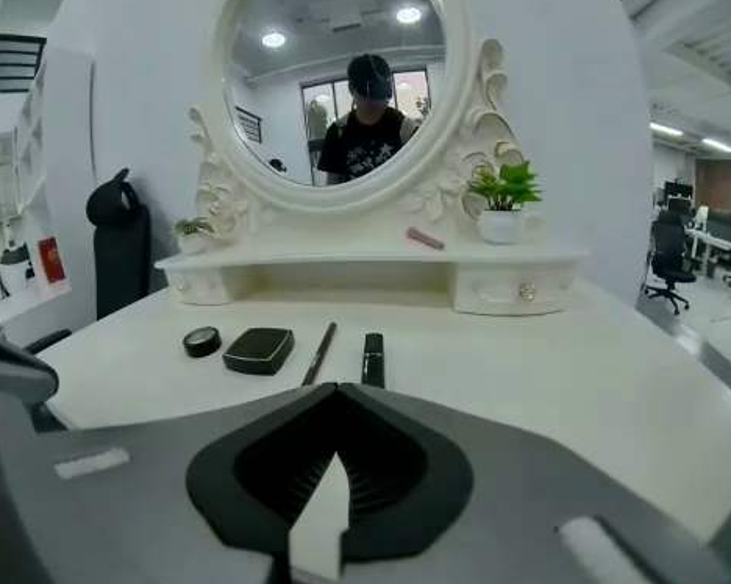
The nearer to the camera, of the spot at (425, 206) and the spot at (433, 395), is the spot at (433, 395).
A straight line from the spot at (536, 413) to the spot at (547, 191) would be 35 centimeters long.
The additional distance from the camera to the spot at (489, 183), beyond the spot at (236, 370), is 4 centimeters.
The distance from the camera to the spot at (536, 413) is 16 centimeters.
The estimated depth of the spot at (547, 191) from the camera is 33 centimeters.
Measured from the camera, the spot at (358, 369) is 24 centimeters away.
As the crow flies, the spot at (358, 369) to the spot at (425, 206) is 28 centimeters.
